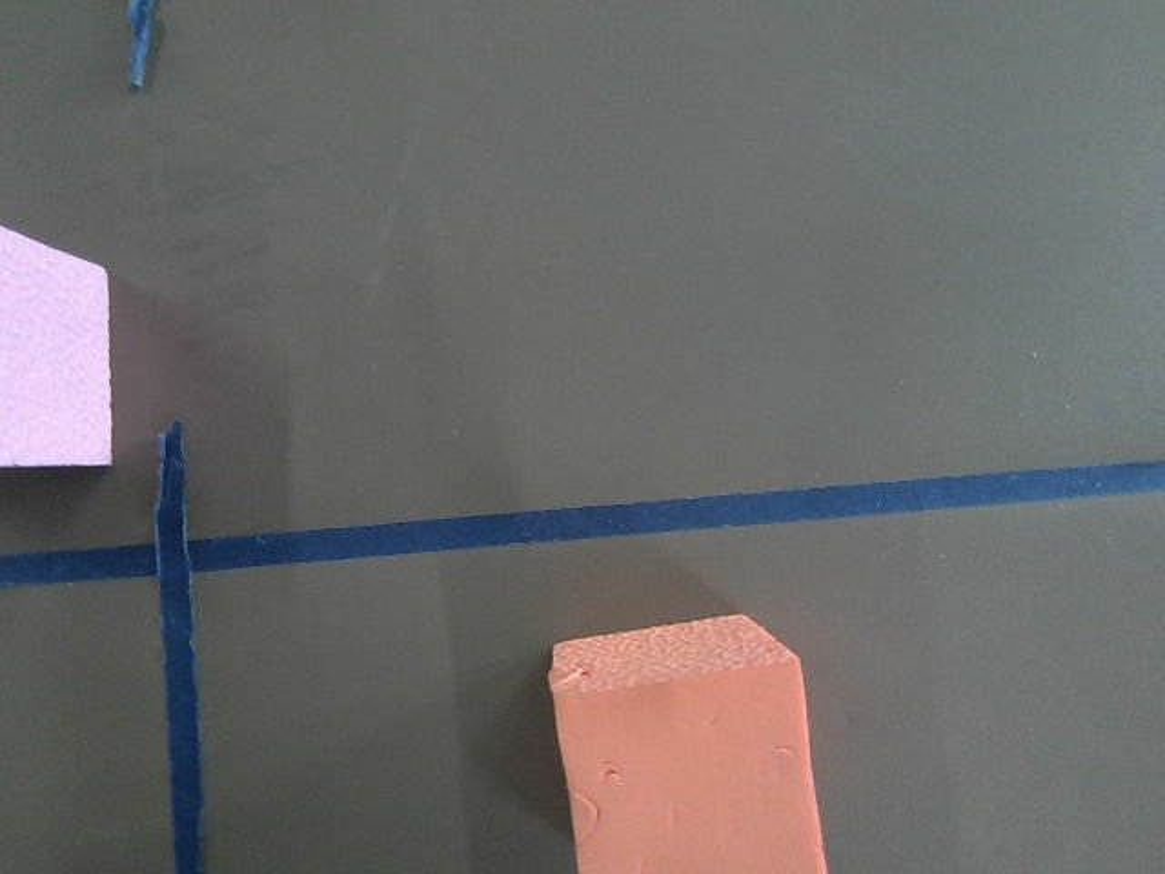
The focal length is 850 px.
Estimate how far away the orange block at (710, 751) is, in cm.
19.5
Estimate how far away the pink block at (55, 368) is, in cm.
22.9
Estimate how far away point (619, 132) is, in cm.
26.3
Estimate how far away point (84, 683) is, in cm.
25.1
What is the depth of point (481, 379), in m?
0.259
